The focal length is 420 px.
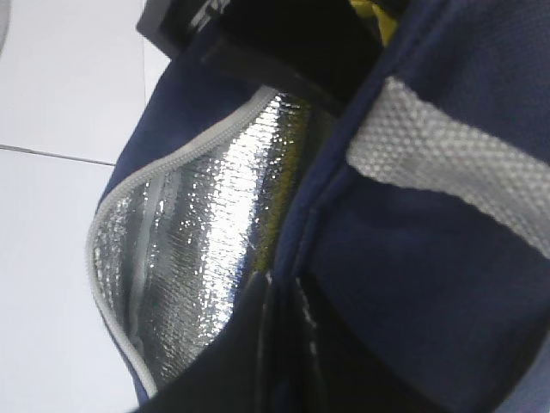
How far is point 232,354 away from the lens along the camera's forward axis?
0.078m

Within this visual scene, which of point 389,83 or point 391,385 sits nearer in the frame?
point 391,385

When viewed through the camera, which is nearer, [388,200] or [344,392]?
[344,392]

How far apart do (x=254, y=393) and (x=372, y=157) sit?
6.3 cm

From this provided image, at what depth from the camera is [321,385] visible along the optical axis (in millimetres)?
68

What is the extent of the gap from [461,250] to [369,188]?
2.9 centimetres

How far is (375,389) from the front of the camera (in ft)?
0.217

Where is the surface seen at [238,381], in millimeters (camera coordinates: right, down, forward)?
(-6, 30, 68)

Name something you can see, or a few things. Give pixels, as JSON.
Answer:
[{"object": "foil", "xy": [198, 259]}]

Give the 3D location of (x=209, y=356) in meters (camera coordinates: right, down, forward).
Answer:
(-0.012, 0.029, 0.077)

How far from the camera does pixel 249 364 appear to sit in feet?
0.243

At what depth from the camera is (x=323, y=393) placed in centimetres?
6.5

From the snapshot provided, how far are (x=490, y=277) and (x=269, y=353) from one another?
0.067m

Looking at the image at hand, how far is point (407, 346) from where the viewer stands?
0.118 metres

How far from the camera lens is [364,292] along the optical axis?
0.117 m

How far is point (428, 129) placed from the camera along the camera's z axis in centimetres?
9.7
